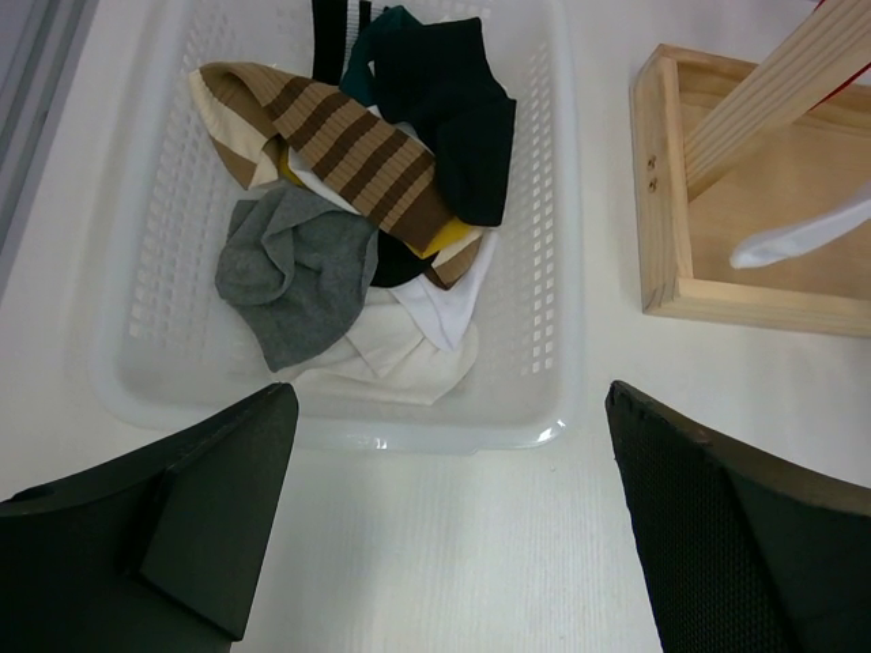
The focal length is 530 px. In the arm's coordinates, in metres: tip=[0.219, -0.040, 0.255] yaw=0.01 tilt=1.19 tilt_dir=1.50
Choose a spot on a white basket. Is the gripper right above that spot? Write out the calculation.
White basket: at (177, 357)
Spot straight below the gripper: (397, 443)
Gap right in the image ~ -0.131 m
Gap up in the image ~ 0.055 m
Image right, in the arm's axes = (cos(yaw), sin(yaw)) = (cos(0.01), sin(0.01)) = (1.000, 0.010)
Image up, in the arm's axes = (-sin(yaw), cos(yaw)) = (-0.010, 1.000)
Move = gap right * image right + gap up * image up = -0.131 * (1.000, 0.010) + 0.055 * (-0.010, 1.000) = (-0.132, 0.054) m
Target = tip + move = (0.219, -0.040) + (-0.132, 0.054) = (0.087, 0.014) m
Distance to move = sqrt((-0.132)**2 + 0.054**2) = 0.143 m
Lined up (within 0.02 m)? 0.143 >= 0.02, so no
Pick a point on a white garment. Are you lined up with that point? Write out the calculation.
White garment: at (383, 361)
Spot straight below the gripper: (397, 443)
Gap right in the image ~ -0.003 m
Gap up in the image ~ 0.065 m
Image right, in the arm's axes = (cos(yaw), sin(yaw)) = (cos(0.01), sin(0.01)) = (1.000, 0.010)
Image up, in the arm's axes = (-sin(yaw), cos(yaw)) = (-0.010, 1.000)
Move = gap right * image right + gap up * image up = -0.003 * (1.000, 0.010) + 0.065 * (-0.010, 1.000) = (-0.004, 0.065) m
Target = tip + move = (0.219, -0.040) + (-0.004, 0.065) = (0.215, 0.025) m
Distance to move = sqrt((-0.004)**2 + 0.065**2) = 0.065 m
Lined up (within 0.02 m)? 0.065 >= 0.02, so no
